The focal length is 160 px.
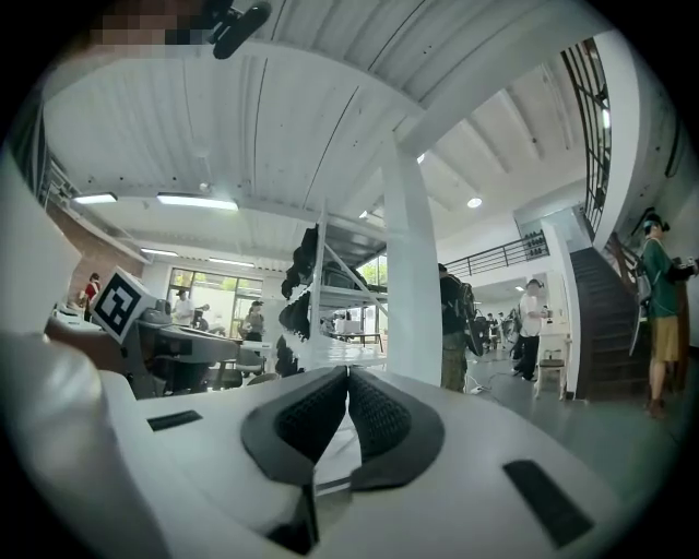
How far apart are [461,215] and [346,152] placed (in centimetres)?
631.2

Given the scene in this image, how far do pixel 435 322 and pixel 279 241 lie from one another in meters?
3.288

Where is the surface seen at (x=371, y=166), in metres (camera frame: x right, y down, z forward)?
(0.203, -1.113, 1.388)

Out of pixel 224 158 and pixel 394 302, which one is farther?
pixel 224 158

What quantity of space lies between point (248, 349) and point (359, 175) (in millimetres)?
2705

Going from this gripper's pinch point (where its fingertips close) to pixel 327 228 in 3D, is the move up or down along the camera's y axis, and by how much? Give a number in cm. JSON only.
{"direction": "up", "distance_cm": 40.0}

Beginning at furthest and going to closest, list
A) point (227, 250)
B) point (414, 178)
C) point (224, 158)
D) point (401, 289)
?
1. point (227, 250)
2. point (224, 158)
3. point (414, 178)
4. point (401, 289)

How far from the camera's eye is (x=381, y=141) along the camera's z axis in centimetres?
123.5

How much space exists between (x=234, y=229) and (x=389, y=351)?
337.1 centimetres

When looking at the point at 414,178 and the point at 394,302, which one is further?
the point at 414,178

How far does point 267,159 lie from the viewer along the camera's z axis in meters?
1.385

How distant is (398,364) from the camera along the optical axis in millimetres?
811

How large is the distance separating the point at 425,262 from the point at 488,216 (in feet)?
21.963

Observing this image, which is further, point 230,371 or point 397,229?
point 230,371

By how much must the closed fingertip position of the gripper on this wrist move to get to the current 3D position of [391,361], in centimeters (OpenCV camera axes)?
(23.7, 40.3, 75.3)

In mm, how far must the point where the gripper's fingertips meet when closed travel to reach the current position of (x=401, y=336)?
809

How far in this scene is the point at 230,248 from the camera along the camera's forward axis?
3182 millimetres

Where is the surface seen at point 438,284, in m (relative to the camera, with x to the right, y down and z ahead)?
(0.523, 0.017, 0.910)

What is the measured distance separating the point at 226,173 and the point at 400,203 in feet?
6.518

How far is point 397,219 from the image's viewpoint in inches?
38.80

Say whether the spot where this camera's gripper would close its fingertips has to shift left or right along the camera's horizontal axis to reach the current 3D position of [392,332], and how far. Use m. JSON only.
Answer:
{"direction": "right", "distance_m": 0.244}

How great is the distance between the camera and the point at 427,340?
78.8 cm

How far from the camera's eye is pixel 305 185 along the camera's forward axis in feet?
5.846

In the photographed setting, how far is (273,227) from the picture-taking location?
2722mm

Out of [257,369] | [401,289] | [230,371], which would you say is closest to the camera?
[401,289]

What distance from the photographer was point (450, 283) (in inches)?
70.12

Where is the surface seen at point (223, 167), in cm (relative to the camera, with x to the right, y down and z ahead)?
(-144.9, -129.7, 135.7)
